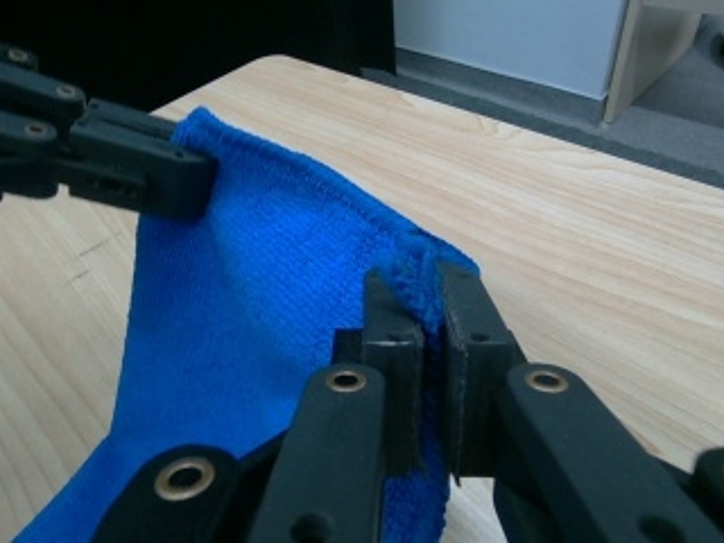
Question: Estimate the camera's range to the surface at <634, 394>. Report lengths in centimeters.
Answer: Around 21.5 cm.

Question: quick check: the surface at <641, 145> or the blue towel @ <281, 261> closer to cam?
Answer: I'd say the blue towel @ <281, 261>.

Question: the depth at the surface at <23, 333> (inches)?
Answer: About 11.7 in.

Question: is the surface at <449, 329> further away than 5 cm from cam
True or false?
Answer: True

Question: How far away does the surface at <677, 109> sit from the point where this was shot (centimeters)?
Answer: Looks like 138.3 cm.

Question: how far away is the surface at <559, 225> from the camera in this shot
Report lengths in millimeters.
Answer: The depth is 296 mm.

